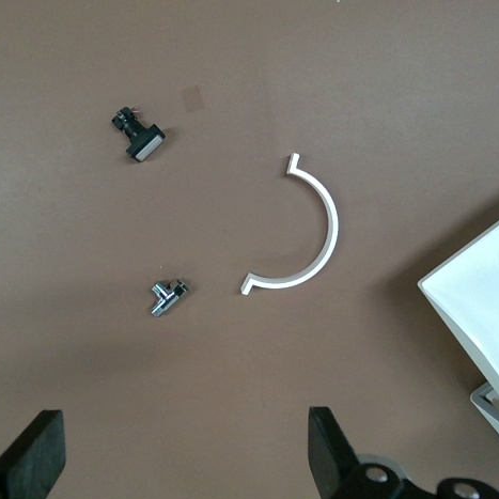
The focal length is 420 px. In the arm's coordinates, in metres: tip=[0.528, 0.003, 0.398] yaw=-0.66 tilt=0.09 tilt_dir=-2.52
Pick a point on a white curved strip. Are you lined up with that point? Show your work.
White curved strip: at (252, 280)
Spot straight below the gripper: (215, 254)
Error right in the image: about 0.050 m
Error up in the image: about -0.033 m
Image right, in the arm's axes = (cos(yaw), sin(yaw)) = (cos(-0.66), sin(-0.66)) = (0.790, -0.613)
Image up, in the arm's axes = (-sin(yaw), cos(yaw)) = (0.613, 0.790)
Move = error right * image right + error up * image up = 0.050 * (0.790, -0.613) + (-0.033) * (0.613, 0.790) = (0.019, -0.057) m
Target = tip + move = (0.528, 0.003) + (0.019, -0.057) = (0.547, -0.054) m
Distance to move = sqrt(0.019^2 + (-0.057)^2) = 0.060 m
Lined up (within 0.02 m)? 0.060 >= 0.02, so no
